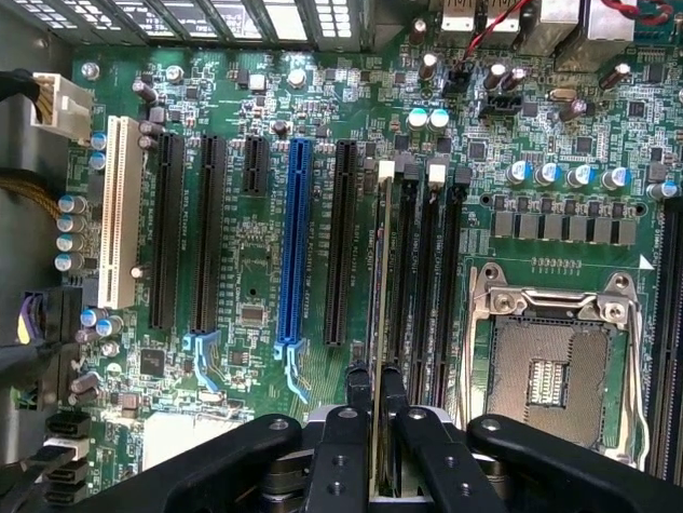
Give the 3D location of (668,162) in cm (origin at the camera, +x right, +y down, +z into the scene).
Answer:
(14.1, -4.0, 18.2)

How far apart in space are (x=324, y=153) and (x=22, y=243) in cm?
14.1

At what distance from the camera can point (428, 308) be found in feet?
0.612

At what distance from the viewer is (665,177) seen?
0.182m

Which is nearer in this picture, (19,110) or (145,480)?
(145,480)

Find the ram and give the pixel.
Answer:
(374, 278)

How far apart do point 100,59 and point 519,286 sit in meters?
0.221

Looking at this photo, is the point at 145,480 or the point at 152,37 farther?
the point at 152,37

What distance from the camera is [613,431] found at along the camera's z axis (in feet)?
0.604

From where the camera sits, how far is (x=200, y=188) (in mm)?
191

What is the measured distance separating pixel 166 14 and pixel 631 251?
22.1 centimetres

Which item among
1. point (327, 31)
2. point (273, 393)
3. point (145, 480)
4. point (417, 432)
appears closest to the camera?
point (145, 480)

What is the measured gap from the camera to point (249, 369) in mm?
197

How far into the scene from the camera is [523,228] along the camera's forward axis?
0.596 feet

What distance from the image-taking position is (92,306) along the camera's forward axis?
0.201 m

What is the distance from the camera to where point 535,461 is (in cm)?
9.0

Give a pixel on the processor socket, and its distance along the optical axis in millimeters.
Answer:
[550, 359], 185 millimeters

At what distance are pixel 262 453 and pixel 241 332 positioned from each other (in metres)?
0.109

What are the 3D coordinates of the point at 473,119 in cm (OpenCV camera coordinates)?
(5.8, -6.1, 18.9)

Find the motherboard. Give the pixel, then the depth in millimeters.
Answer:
[255, 268], 197 millimeters
